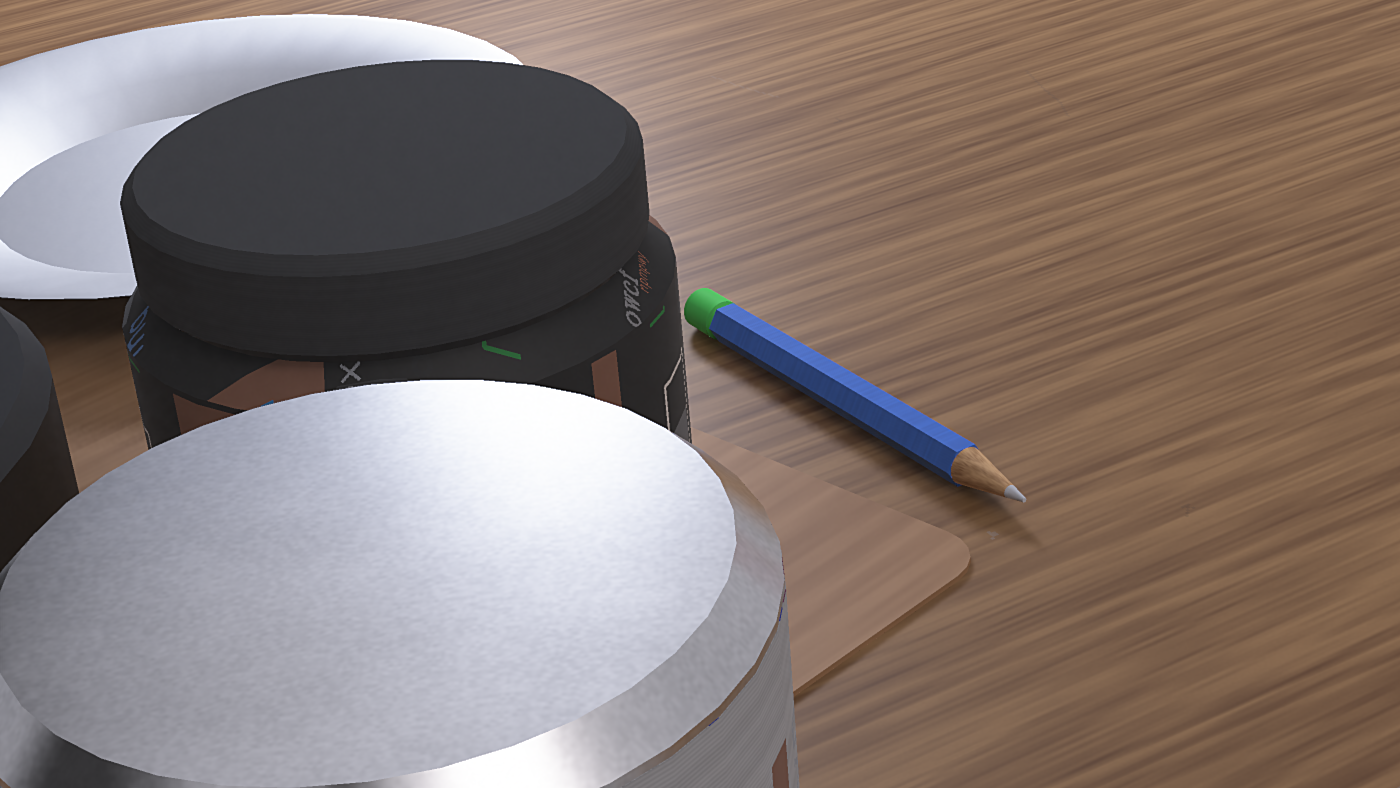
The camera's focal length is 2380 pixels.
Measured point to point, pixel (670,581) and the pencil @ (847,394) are 24.3cm apart.
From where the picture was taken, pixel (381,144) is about 32.3cm away.
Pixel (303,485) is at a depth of 22.5cm.
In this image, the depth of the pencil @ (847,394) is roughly 44.6cm.
